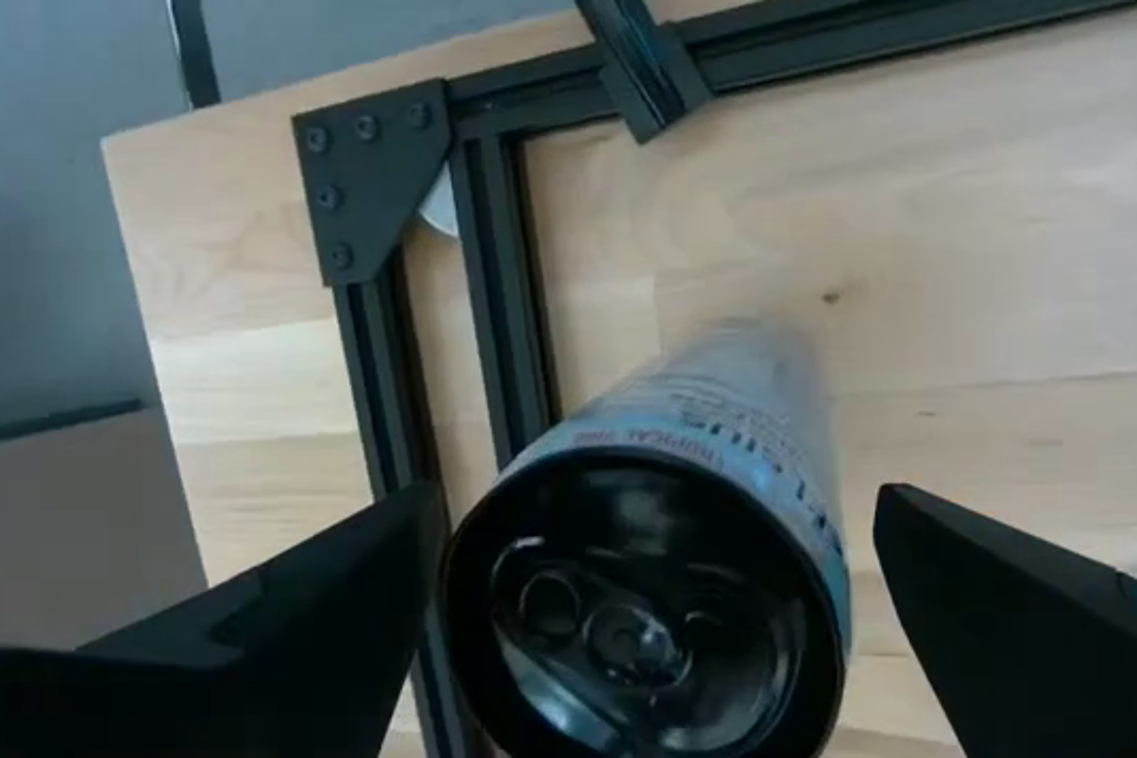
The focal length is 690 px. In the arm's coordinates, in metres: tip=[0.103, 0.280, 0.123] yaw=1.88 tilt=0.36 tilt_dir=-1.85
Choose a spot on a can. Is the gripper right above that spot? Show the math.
Can: pixel (644, 588)
Where the gripper would land: (655, 510)
Error right in the picture ~ 0.004 m
Error up in the picture ~ -0.002 m
Picture right, in the arm's axes = (cos(yaw), sin(yaw)) = (cos(1.88), sin(1.88)) = (-0.304, 0.953)
Picture up, in the arm's axes = (-sin(yaw), cos(yaw)) = (-0.953, -0.304)
Move = error right * picture right + error up * picture up = 0.004 * (-0.304, 0.953) + (-0.002) * (-0.953, -0.304) = (0.001, 0.004) m
Goal = tip + move = (0.103, 0.280) + (0.001, 0.004) = (0.104, 0.284) m
Distance to move = sqrt(0.001**2 + 0.004**2) = 0.004 m
Lined up (within 0.02 m)? 0.004 < 0.02, so yes
